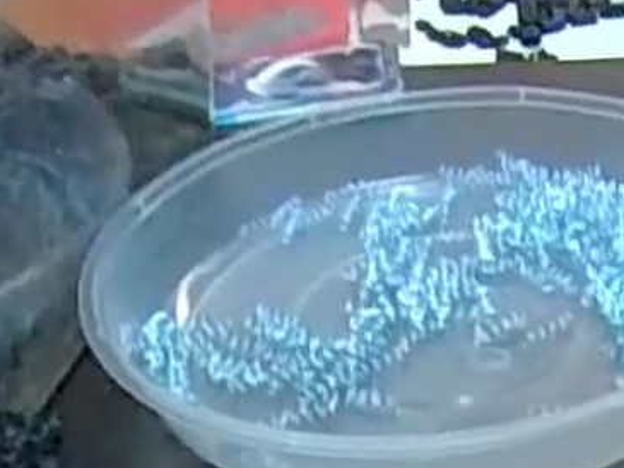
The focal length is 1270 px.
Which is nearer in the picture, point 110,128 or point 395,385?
point 395,385

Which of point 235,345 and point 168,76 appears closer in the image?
point 235,345

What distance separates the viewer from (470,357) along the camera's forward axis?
0.421m

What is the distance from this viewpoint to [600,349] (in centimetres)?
41.3

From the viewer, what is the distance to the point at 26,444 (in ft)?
1.330

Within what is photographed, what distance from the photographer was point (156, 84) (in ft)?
2.053

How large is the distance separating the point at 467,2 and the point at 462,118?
0.538 metres

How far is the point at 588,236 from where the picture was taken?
1.519ft

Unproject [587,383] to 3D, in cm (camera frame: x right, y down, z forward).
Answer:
(8.8, 4.8, 39.9)

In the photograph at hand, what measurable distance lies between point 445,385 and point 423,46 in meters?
0.588

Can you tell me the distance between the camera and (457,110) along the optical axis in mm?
536

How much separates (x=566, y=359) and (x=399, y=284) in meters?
0.074

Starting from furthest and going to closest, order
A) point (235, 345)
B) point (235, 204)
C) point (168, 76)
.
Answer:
point (168, 76) > point (235, 204) > point (235, 345)

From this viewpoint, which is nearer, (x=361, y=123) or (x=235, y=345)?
(x=235, y=345)

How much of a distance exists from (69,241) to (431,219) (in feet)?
0.465

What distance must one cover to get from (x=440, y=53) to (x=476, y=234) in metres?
0.509

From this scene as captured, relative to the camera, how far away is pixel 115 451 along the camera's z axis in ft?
1.346

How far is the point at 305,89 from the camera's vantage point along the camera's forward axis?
623 mm

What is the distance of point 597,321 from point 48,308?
18.9cm

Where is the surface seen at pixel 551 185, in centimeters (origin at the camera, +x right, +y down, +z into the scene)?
(9.4, -1.9, 49.4)

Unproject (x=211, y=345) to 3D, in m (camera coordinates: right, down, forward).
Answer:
(-0.035, 0.039, 0.445)

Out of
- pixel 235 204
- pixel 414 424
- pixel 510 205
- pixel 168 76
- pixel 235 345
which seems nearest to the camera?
pixel 414 424

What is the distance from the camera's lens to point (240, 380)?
16.84 inches
